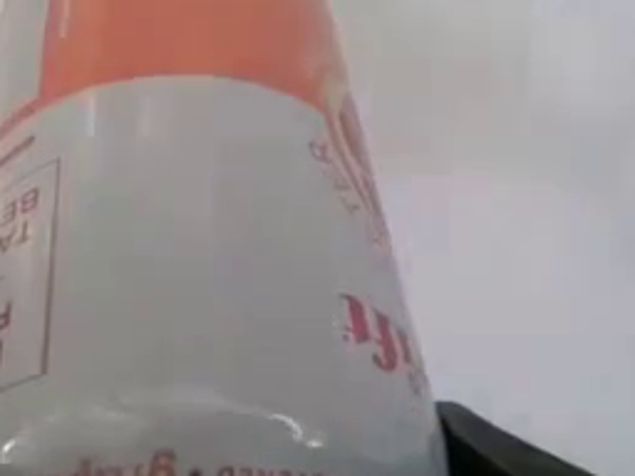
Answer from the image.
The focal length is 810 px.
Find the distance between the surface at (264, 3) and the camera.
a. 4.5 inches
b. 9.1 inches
a
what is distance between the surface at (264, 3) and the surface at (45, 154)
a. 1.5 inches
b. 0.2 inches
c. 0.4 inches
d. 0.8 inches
a
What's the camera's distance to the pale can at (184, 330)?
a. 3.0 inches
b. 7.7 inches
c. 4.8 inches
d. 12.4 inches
a
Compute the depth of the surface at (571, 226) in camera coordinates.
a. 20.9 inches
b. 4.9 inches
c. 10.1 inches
c
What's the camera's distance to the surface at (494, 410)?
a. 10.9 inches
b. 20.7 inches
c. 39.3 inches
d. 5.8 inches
a
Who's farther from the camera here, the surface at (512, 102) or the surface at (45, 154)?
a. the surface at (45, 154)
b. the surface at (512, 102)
b
